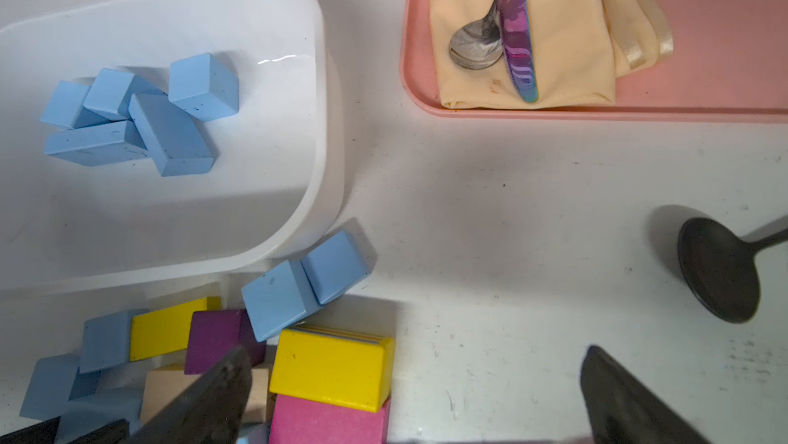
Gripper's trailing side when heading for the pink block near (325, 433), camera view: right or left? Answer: right
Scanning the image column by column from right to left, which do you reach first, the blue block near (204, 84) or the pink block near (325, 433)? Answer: the pink block
